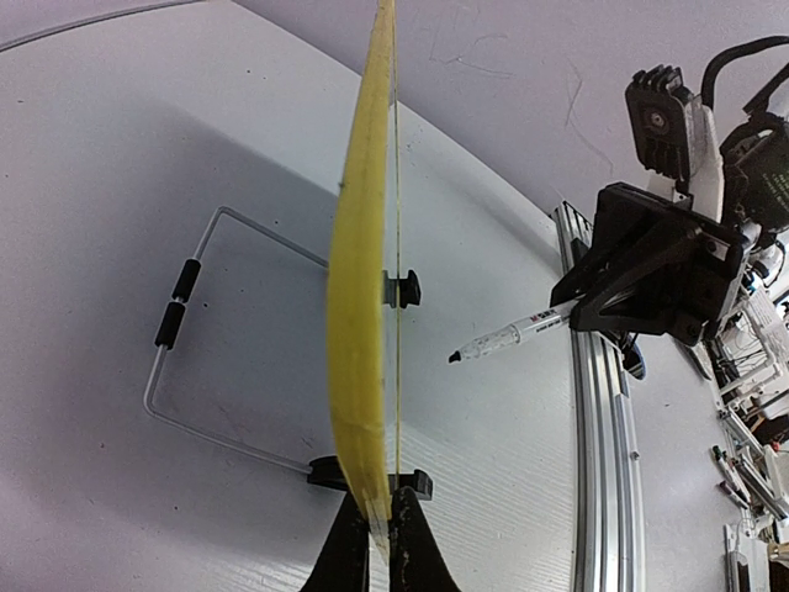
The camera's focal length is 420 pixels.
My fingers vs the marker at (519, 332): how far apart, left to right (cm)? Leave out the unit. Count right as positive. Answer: +5.7
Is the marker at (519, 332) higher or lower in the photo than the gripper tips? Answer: higher
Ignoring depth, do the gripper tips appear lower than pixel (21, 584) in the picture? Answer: no
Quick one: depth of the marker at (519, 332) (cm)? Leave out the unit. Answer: 17.0
